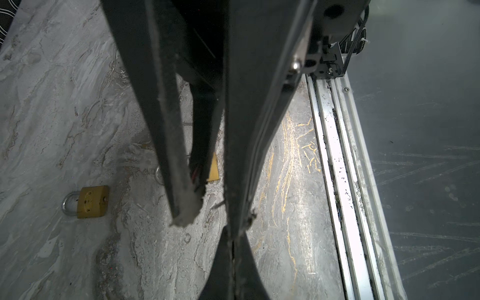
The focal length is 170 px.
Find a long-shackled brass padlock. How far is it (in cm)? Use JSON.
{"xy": [92, 196], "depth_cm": 28.8}
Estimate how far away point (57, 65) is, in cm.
38.3
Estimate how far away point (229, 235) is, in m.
0.079
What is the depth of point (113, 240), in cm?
28.4
